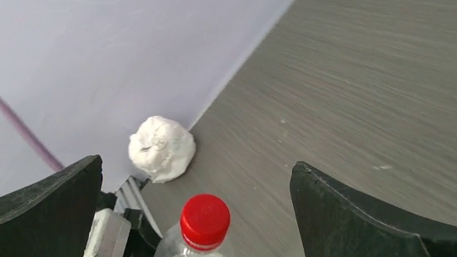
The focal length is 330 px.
Prompt: How much do the fingers need to go left or right to get in line with the red cap at <205, 219>? [cm]
Response: 0.6 cm right

